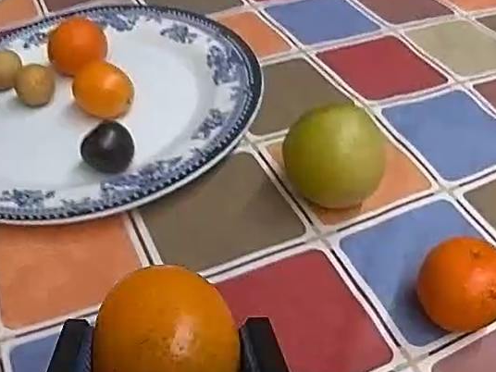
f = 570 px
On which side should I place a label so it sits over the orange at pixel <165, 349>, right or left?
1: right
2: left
2
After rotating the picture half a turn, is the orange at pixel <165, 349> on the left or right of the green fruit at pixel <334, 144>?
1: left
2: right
2
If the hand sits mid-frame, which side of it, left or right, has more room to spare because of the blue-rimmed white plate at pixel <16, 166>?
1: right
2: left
1
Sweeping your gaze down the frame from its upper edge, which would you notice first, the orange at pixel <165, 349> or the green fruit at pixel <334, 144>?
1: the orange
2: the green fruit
2
